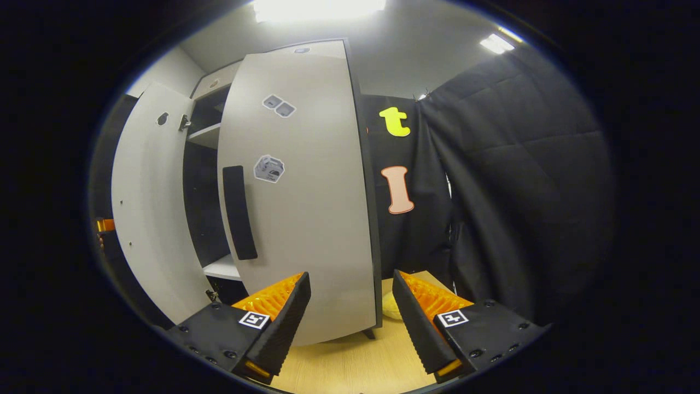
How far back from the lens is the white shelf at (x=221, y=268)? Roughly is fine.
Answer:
I'd estimate 35cm.
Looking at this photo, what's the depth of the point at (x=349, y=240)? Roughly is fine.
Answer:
The camera is 31cm from the point at (x=349, y=240).
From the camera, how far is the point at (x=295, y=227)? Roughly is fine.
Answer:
27cm from the camera.
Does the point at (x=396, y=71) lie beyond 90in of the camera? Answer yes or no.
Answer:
No.
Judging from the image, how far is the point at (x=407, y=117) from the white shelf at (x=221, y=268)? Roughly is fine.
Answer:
Best guess: 135cm.
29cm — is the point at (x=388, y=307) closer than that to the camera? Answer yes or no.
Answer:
No.
